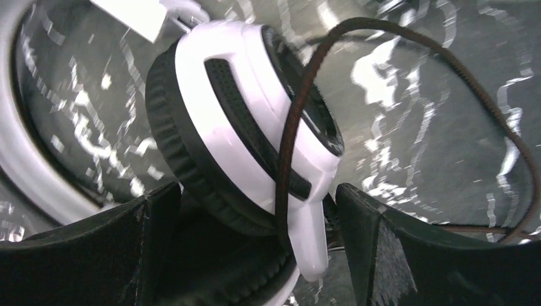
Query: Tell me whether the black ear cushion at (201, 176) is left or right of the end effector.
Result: left
